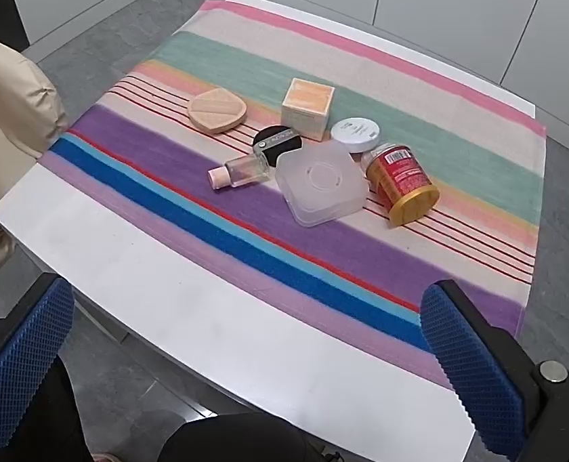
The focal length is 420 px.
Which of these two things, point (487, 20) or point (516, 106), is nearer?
point (516, 106)

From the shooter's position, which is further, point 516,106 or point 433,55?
point 433,55

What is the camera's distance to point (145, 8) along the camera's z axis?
4.527 ft

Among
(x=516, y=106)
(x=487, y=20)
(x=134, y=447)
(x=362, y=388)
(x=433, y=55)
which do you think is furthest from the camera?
(x=433, y=55)

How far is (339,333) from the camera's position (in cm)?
36.8

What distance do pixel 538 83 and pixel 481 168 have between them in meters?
0.875

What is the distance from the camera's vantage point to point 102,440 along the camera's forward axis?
0.681 meters

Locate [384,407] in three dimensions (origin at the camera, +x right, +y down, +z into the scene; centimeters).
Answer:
(8.8, 15.6, 33.5)

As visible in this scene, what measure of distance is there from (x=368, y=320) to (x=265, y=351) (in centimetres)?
9.7

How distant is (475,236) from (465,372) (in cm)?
38.2

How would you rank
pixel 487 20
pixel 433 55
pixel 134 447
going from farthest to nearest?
1. pixel 433 55
2. pixel 487 20
3. pixel 134 447

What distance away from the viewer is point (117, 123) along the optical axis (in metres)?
0.469

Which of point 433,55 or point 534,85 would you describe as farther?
point 433,55

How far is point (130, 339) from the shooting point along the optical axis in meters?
0.792

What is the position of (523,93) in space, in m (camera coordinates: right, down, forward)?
(0.775, -0.400, 1.122)

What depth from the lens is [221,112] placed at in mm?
469

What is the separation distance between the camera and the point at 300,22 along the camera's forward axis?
60.5cm

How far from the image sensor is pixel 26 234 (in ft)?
1.262

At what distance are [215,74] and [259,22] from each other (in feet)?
0.491

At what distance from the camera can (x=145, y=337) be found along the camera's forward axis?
0.351m

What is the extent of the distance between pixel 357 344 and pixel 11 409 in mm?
325

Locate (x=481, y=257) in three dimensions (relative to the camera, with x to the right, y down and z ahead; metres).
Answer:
(0.211, 0.035, 0.415)

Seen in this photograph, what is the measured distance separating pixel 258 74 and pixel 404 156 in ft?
0.791
